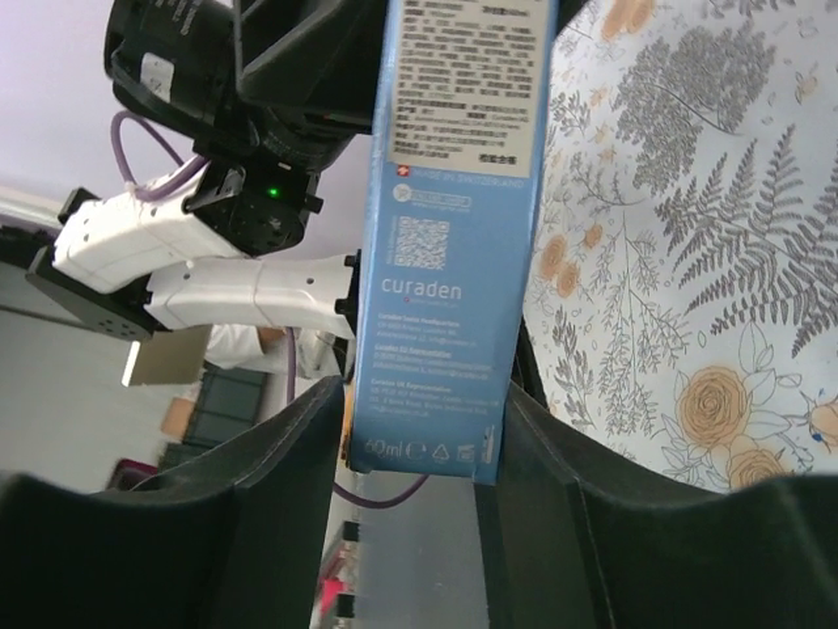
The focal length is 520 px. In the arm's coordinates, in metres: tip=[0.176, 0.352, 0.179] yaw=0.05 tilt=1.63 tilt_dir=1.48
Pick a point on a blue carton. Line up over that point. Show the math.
Blue carton: at (464, 81)
Spot straight below the gripper: (820, 499)
Gap right in the image: about 0.075 m (measured in the arm's xy plane; from this camera angle, the point appears left of the landing spot)
Gap up in the image: about 0.023 m
Image right, in the arm's axes = (cos(yaw), sin(yaw)) = (cos(0.05), sin(0.05)) = (0.999, 0.050)
Image up, in the arm's axes = (-sin(yaw), cos(yaw)) = (-0.050, 0.999)
Move = gap right * image right + gap up * image up = 0.075 * (0.999, 0.050) + 0.023 * (-0.050, 0.999) = (0.074, 0.027) m
Target = tip + move = (0.176, 0.352) + (0.074, 0.027) = (0.250, 0.379) m
Distance to move = sqrt(0.074^2 + 0.027^2) = 0.079 m
Lined up to begin with (within 0.02 m)? 0.079 >= 0.02, so no
